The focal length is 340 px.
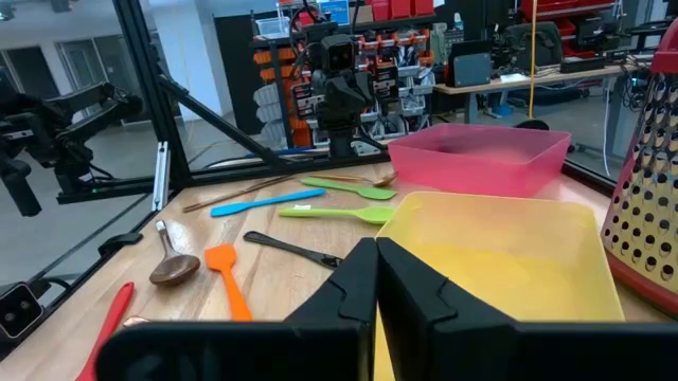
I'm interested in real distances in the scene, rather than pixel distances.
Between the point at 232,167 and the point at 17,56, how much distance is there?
5.181 m

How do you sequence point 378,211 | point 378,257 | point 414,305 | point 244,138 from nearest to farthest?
point 414,305 → point 378,257 → point 378,211 → point 244,138

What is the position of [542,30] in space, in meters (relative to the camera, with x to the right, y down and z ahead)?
(1.662, -1.341, 2.805)

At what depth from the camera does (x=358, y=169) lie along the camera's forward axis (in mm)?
731

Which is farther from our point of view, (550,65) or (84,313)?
(550,65)

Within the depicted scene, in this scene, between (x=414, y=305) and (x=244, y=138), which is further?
(x=244, y=138)

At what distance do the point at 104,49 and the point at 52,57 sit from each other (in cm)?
63.7

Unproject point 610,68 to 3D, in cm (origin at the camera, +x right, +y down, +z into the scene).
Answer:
(174.1, -80.4, 219.6)

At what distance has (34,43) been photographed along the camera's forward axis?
13.598ft

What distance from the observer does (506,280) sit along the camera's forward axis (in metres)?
0.349

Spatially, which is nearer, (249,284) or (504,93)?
(249,284)

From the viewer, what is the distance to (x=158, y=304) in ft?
1.268

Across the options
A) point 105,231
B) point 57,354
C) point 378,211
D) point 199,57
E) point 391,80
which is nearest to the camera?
point 57,354

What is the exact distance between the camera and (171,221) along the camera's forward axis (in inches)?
23.59

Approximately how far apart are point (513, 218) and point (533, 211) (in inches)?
0.85

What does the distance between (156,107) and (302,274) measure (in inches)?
20.28

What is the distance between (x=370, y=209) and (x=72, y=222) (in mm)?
2987

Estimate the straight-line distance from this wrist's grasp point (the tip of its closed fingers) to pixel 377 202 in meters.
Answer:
0.460

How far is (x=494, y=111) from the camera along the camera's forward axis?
356.0 centimetres

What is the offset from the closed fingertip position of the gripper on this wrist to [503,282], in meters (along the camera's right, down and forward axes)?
(0.156, 0.073, 0.241)

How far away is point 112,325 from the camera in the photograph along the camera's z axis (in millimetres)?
356

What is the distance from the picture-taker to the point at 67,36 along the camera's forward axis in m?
4.164

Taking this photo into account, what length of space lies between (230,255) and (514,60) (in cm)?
278.7

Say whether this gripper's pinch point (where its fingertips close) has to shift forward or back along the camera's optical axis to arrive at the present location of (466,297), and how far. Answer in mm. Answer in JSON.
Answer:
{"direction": "back", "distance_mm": 43}

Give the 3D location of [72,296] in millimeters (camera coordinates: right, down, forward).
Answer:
(-334, 130, 421)

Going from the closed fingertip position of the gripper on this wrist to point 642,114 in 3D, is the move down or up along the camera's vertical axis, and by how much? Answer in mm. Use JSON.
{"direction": "up", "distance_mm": 85}

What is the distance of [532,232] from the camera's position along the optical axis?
1.200 ft
